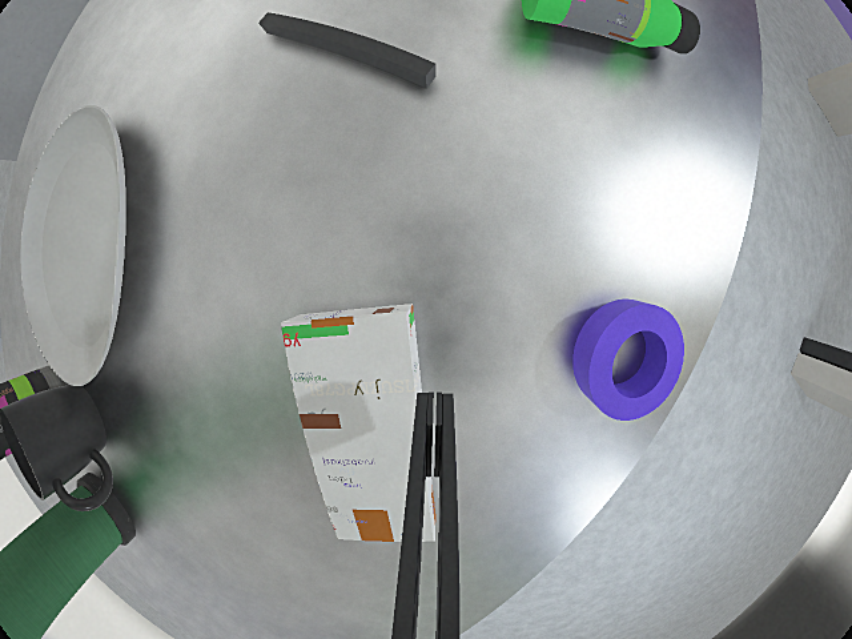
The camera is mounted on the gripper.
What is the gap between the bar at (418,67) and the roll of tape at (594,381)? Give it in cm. 13 cm
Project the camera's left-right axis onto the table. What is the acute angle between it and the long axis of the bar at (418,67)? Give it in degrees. 32°
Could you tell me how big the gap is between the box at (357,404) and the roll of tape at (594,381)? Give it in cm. 7 cm
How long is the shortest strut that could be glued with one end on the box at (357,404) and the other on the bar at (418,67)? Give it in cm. 10 cm
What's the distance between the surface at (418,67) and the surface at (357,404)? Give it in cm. 15 cm
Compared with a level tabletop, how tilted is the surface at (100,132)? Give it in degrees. 27°
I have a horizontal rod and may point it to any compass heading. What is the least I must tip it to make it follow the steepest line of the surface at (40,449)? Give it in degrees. 89°
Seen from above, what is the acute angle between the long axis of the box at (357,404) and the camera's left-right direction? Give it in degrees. 85°
